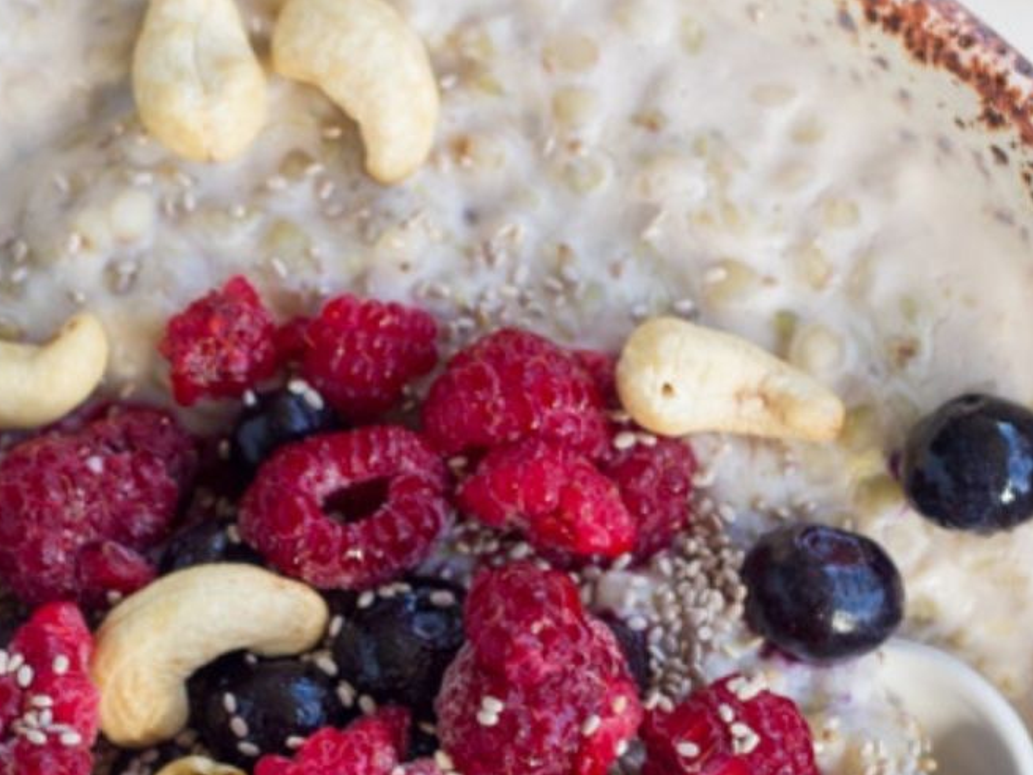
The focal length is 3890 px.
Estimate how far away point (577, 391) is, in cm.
37.3
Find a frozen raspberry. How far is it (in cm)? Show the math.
Position in the image: (347, 506)
Edges: (241, 530), (449, 484)
Apparent size = sqrt((449 - 241)^2 + (530 - 484)^2) = 213 px
Actual size ≈ 2.0 cm
Distance = focal length * actual size / apparent size = 3890 * 2.0 / 213 = 36.5 cm
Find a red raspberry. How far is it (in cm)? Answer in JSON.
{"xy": [87, 504], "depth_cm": 37.5}
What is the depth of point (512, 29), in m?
0.38
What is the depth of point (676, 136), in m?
0.38
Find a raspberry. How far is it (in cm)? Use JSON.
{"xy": [536, 693], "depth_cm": 35.7}
